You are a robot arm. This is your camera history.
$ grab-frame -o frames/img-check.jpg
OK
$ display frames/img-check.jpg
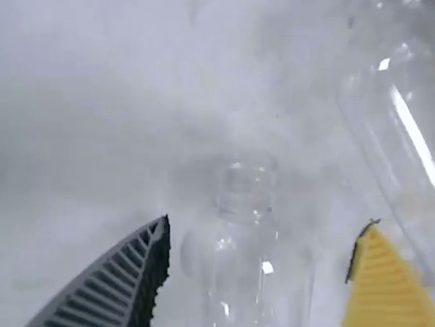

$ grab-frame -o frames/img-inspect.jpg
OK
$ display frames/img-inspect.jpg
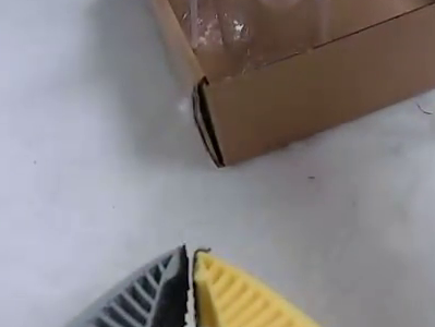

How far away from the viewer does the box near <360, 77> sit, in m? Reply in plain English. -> Roughly 0.191 metres from the viewpoint.
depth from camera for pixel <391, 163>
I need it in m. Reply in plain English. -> Somewhere near 0.199 metres.
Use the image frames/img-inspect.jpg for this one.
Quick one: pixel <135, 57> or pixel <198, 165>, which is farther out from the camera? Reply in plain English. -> My answer is pixel <135, 57>.
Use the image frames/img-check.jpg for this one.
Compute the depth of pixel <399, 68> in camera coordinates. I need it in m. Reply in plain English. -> 0.118 metres, roughly.
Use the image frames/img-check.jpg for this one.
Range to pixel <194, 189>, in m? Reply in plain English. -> It's about 0.132 metres away.
